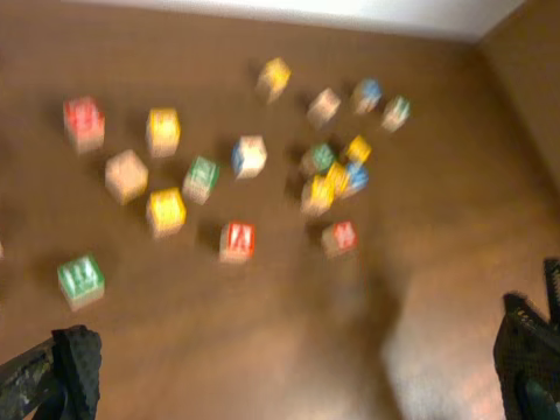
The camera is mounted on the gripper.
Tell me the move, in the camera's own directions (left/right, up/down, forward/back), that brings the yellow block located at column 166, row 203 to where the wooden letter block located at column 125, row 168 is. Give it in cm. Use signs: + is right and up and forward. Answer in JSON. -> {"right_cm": -4.0, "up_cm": 3.6, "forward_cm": -0.7}
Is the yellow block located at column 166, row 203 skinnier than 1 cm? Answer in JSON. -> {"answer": false}
